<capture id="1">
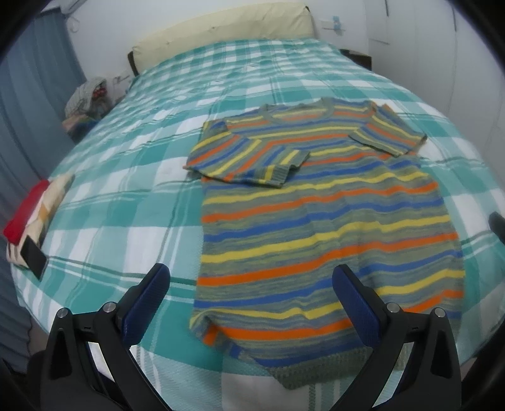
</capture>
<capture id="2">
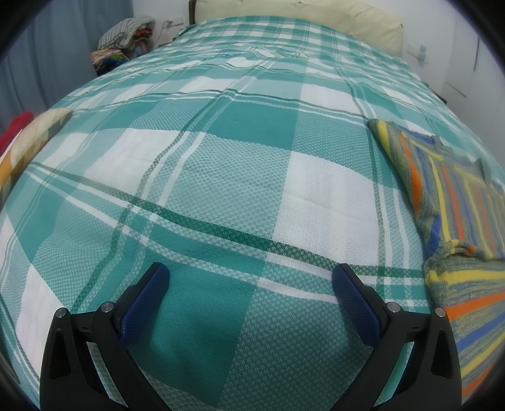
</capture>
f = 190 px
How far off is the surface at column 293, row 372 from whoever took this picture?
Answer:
Roughly 6.4 cm
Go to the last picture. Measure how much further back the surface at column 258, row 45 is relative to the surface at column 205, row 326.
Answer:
Roughly 54.6 cm
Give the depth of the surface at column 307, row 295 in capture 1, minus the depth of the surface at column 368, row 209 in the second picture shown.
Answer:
5.4 cm
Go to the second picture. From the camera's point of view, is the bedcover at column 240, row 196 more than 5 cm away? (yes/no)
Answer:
Yes
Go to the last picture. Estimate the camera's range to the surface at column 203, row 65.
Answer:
Roughly 31.7 cm
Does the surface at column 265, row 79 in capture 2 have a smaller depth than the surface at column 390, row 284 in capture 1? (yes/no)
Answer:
No
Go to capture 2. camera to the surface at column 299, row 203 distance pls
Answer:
Roughly 11.0 cm
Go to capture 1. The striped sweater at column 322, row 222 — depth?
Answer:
Roughly 21.0 cm
